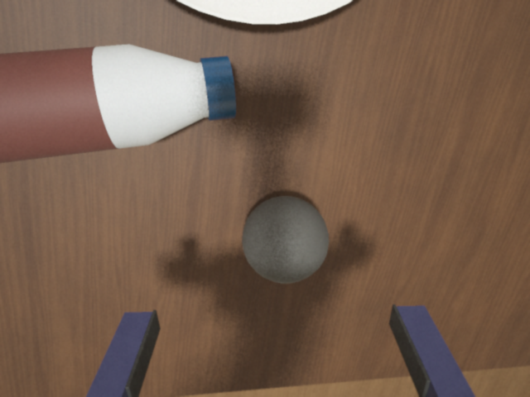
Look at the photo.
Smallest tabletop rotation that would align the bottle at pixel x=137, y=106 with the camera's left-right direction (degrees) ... 4
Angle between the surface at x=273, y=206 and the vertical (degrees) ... 7
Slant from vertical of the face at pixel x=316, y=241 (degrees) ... 55
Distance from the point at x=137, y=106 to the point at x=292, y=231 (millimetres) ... 98
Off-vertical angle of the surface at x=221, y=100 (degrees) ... 75
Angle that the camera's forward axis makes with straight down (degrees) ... 26
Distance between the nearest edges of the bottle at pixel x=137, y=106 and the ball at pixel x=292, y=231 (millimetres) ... 53
